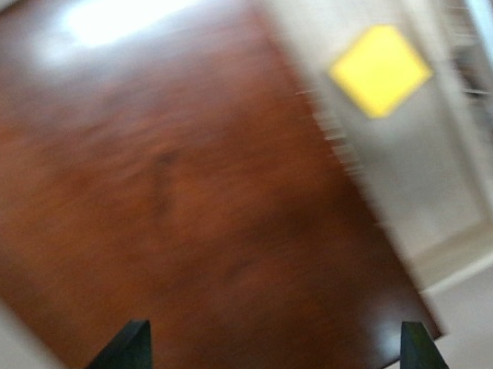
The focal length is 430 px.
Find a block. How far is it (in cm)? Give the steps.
Location: (379, 70)
Edge pixels: (353, 42), (405, 99)
Apparent span = sqrt((405 - 353)^2 + (99 - 42)^2) = 77 px
Real span ≈ 6.4 cm
Distance = focal length * real span / apparent span = 430 * 6.4 / 77 = 35.7 cm
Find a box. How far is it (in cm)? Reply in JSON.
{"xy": [170, 188], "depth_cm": 27.0}
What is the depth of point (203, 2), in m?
0.240
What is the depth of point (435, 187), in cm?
48.8
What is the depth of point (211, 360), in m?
0.312
